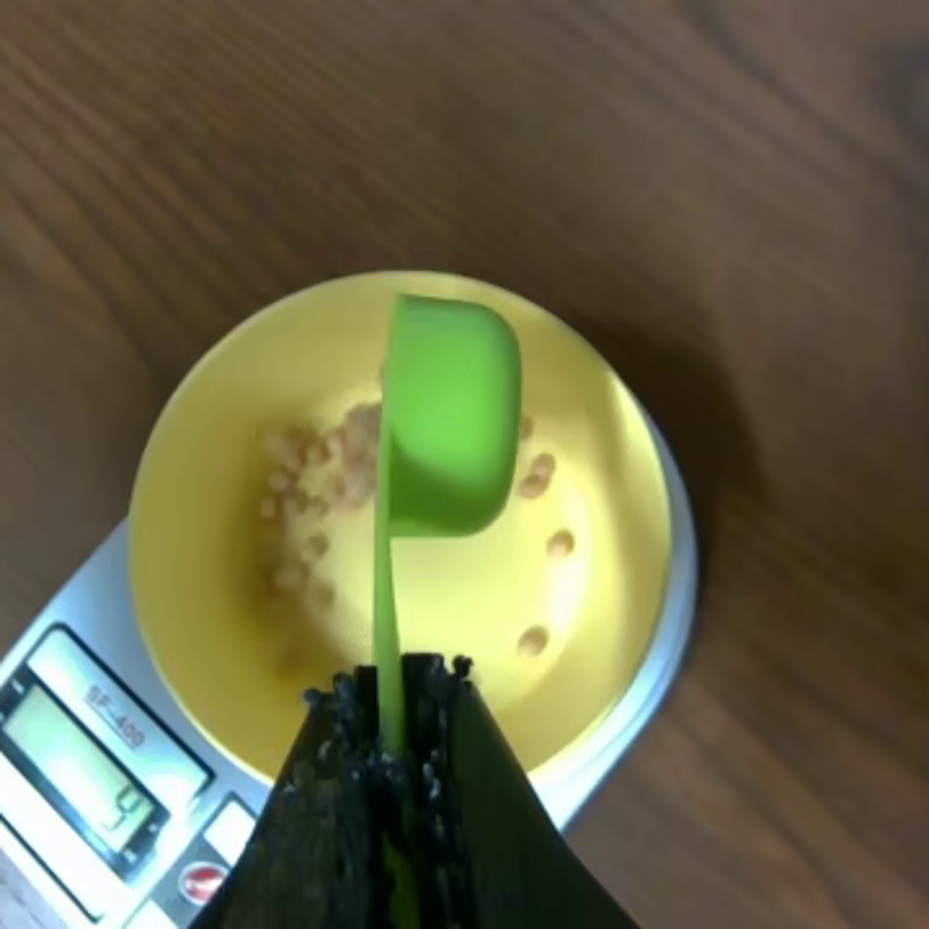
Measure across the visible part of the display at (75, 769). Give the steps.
Real size ~ 5.2 cm
Endpoints: (15, 707), (136, 831)
Size in the image = sqrt((136 - 15)**2 + (831 - 707)**2) = 173 px
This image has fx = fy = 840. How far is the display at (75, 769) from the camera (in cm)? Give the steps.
Depth = focal length * real size / size in the image = 840 * 5.2 / 173 = 25.2 cm
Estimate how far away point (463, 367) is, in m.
0.134
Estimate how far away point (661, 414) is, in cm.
26.7
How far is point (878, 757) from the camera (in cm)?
23.5
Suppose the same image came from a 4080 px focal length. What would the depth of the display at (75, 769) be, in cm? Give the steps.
Depth = focal length * real size / size in the image = 4080 * 5.2 / 173 = 122.6 cm
